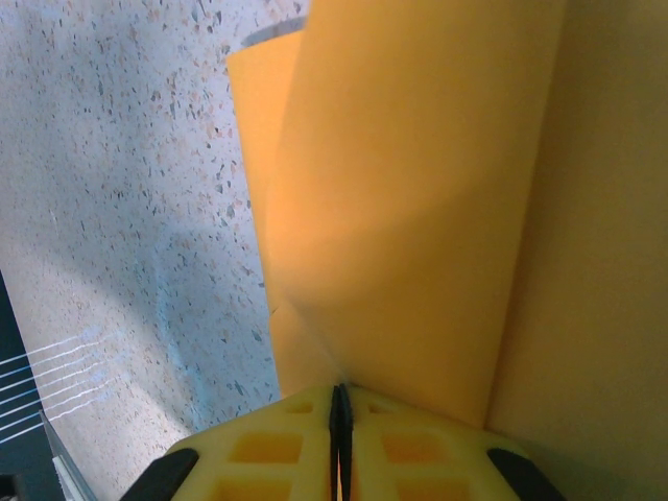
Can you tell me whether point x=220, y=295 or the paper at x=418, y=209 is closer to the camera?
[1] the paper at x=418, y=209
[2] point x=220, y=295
1
